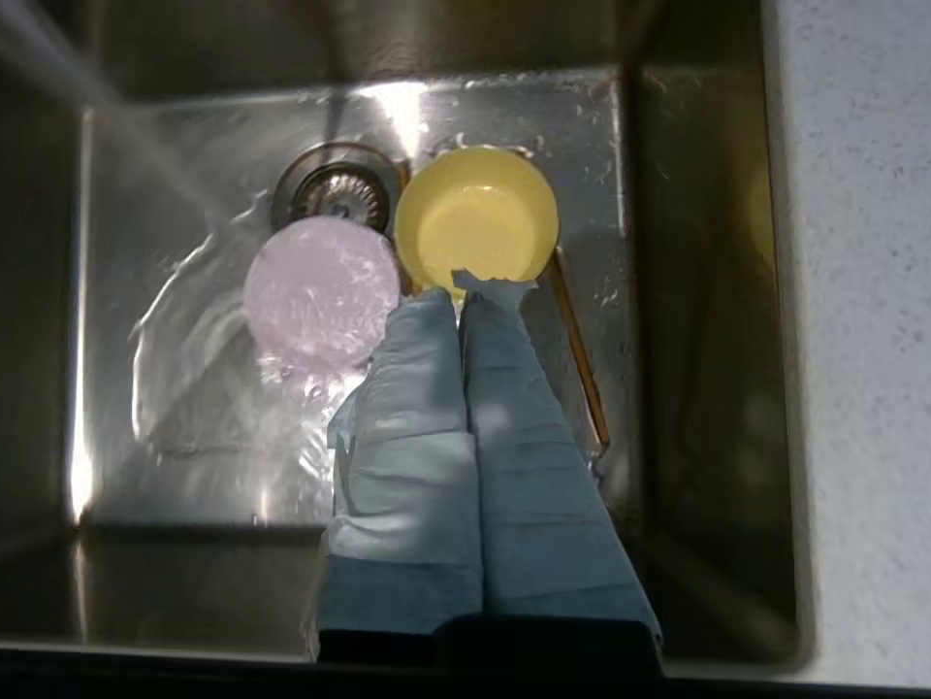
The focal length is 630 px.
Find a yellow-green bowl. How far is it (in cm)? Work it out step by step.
Location: (479, 212)
Edge pixels: (394, 236), (554, 201)
Size in the image = sqrt((554 - 394)^2 + (236 - 201)^2) = 164 px
True size: about 12.3 cm
Distance from the camera = focal length * true size / size in the image = 630 * 12.3 / 164 = 47.2 cm
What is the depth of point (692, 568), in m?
0.386
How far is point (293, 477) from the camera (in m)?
0.517
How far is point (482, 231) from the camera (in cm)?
50.4
